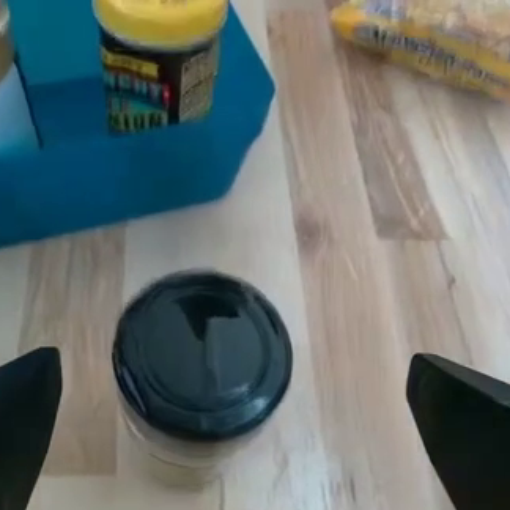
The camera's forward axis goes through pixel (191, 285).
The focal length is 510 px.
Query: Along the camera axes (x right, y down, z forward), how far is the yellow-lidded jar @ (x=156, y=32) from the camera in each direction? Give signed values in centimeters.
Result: [-1.2, -8.8, 17.7]
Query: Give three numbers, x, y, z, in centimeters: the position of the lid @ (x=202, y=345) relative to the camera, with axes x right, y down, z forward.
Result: [0.3, 1.4, 12.3]
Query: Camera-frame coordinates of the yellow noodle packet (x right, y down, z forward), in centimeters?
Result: [16.8, -13.8, 28.9]
